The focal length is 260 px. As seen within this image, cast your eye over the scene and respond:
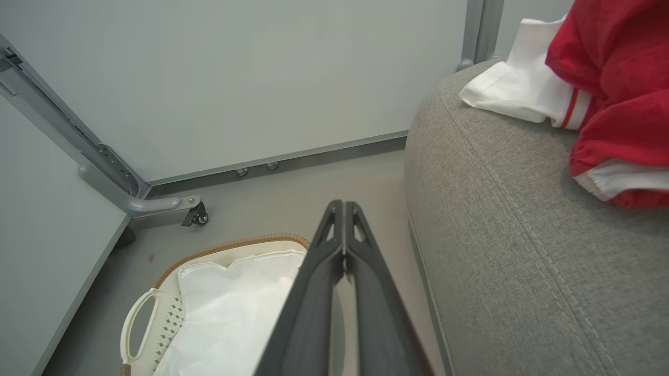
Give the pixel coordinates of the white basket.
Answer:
(136,324)

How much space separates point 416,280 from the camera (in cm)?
48.4

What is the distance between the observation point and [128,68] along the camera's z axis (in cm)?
55.0

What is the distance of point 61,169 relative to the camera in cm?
54.1

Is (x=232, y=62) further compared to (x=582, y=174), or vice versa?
(x=232, y=62)

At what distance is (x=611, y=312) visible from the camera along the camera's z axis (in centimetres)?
13.1

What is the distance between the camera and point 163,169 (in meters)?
0.756

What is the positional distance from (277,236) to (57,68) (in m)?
0.635

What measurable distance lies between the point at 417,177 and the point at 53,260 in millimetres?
728

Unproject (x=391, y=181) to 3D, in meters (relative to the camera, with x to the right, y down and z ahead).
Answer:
(0.149, -0.013, 0.673)

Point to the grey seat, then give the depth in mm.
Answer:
[512, 251], 183 mm

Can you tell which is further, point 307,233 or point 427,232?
point 307,233

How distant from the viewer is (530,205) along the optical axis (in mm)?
186

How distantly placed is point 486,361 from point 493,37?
2.014 feet

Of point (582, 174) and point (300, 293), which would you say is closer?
point (300, 293)

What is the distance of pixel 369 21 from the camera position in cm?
51.2

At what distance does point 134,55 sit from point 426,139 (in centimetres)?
62.6

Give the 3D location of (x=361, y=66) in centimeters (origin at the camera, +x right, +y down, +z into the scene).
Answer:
(6.2, -27.1, 57.2)

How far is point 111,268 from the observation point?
0.681m
